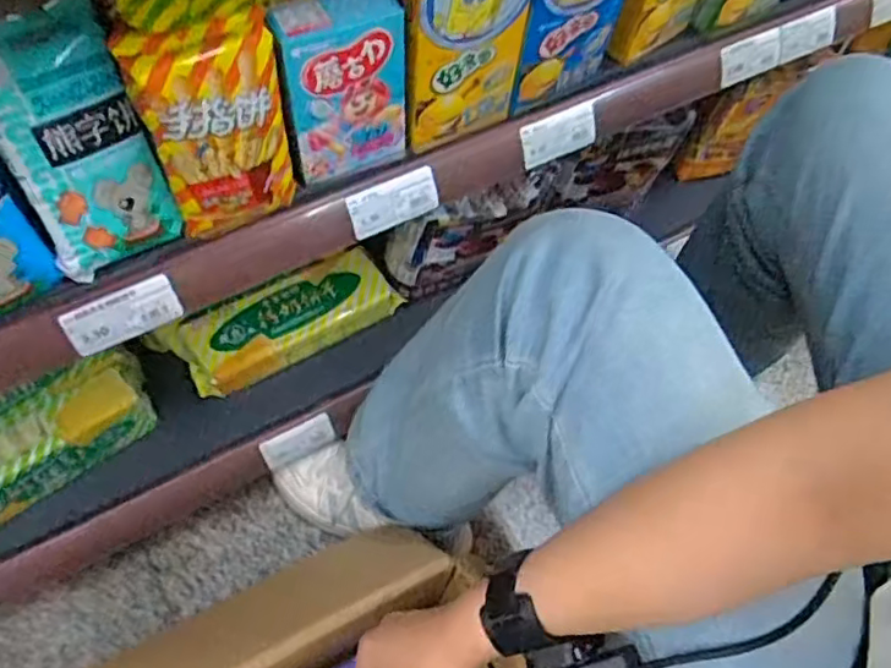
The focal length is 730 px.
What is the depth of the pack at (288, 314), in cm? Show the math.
Edge pixels: (158, 351), (374, 263)
Actual size ≈ 26.1 cm
Size in pixels = √((374 − 158)² + (351 − 263)²) = 233 px
Depth = focal length × actual size / size in pixels = 730 × 26.1 / 233 = 81.8 cm
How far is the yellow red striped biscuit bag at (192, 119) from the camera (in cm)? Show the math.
Edge pixels: (137, 0), (230, 231)
Actual size ≈ 16.8 cm
Size in pixels = √((230 − 137)² + (231 − 0)²) = 249 px
Depth = focal length × actual size / size in pixels = 730 × 16.8 / 249 = 49.3 cm
